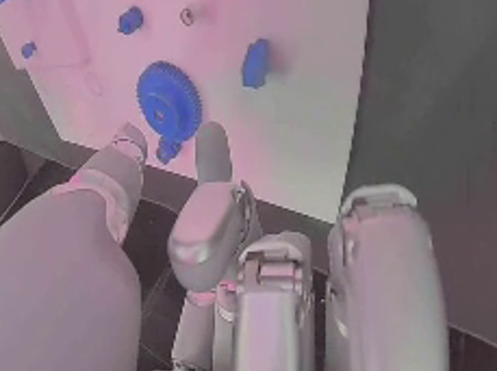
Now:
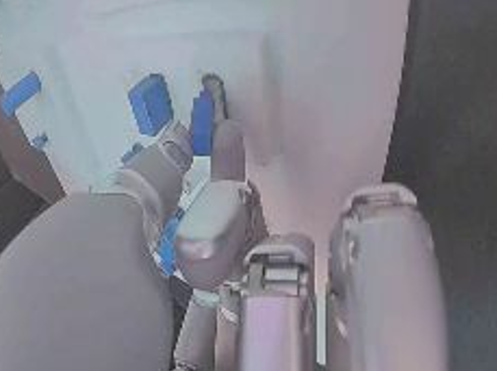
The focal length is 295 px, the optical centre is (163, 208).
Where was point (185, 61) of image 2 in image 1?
out of view
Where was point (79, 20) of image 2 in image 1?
out of view
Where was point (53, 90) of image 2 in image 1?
out of view
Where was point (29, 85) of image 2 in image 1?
out of view
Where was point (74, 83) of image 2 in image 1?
out of view
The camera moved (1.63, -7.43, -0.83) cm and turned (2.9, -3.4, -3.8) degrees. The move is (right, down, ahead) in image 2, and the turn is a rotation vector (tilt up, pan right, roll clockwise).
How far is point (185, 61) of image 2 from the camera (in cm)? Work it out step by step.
Match in image 1: out of view, so can't triangulate
Depth ≈ 13.2 cm
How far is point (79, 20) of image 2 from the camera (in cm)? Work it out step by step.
Match in image 1: out of view, so can't triangulate
Depth ≈ 17.5 cm
